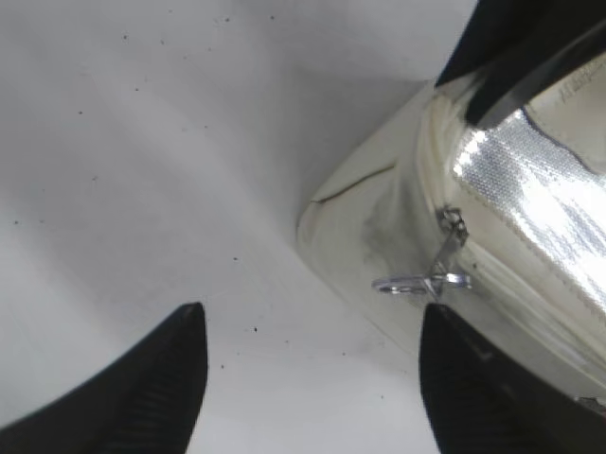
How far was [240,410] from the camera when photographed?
24.3 centimetres

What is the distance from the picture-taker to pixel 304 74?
30.2 centimetres

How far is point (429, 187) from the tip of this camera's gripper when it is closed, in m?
0.065

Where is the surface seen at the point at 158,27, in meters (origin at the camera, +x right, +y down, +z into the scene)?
(-0.085, -0.108, 0.275)

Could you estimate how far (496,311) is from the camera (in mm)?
161

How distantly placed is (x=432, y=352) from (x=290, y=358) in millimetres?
160

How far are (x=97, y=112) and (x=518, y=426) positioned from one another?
24.7cm

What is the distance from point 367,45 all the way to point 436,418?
0.271m

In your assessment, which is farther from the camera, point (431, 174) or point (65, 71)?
point (65, 71)

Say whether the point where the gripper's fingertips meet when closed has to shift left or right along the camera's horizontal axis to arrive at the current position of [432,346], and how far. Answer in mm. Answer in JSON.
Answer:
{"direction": "right", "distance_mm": 27}

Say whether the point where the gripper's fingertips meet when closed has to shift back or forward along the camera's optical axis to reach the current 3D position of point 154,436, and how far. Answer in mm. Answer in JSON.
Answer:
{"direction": "back", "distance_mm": 35}

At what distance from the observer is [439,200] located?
0.487ft

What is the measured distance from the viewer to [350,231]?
21.2cm

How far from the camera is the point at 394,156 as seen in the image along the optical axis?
17.1 centimetres

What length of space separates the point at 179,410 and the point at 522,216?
0.123 meters

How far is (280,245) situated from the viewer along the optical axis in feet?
0.886

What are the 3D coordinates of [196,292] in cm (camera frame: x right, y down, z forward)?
(-5.7, 4.3, 24.9)

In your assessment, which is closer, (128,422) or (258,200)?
(128,422)

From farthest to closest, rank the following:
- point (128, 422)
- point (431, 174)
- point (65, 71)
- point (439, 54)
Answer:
1. point (439, 54)
2. point (65, 71)
3. point (431, 174)
4. point (128, 422)

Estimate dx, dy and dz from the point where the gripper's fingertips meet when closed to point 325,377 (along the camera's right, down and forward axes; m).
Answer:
(0.010, 0.058, 0.142)

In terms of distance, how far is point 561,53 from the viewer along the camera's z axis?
137mm

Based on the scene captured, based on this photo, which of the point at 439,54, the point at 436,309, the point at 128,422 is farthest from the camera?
the point at 439,54

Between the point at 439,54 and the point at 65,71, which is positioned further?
the point at 439,54

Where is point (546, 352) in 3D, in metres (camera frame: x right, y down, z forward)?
(0.083, 0.048, 0.161)

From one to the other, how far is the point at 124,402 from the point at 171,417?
0.89 inches

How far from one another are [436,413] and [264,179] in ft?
0.618

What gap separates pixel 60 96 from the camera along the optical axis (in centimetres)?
24.8
